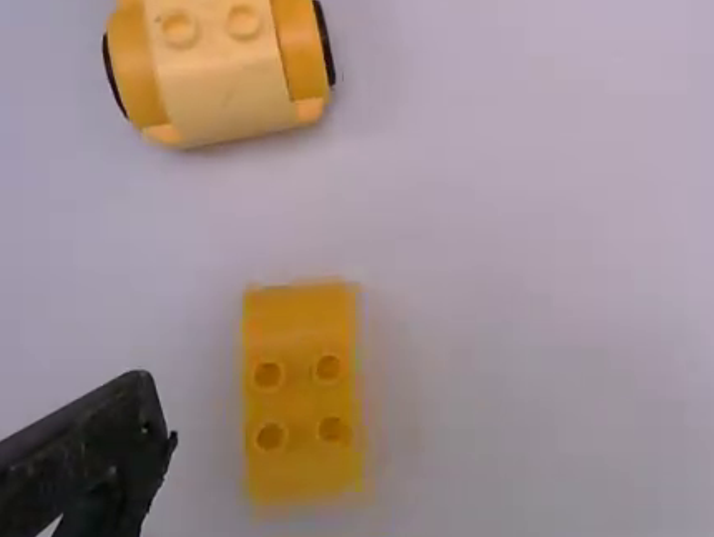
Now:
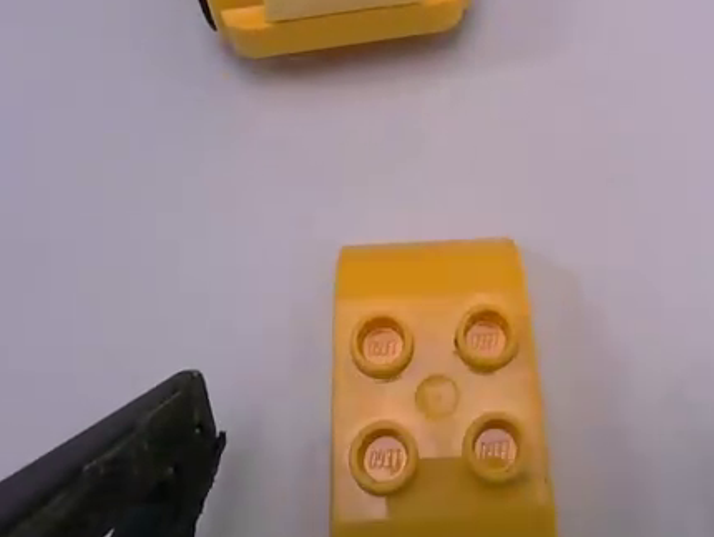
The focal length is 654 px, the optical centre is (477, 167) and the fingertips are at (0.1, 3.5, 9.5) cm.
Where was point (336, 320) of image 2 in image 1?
[242, 350]
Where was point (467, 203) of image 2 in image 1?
[329, 243]
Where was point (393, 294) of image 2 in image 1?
[277, 333]
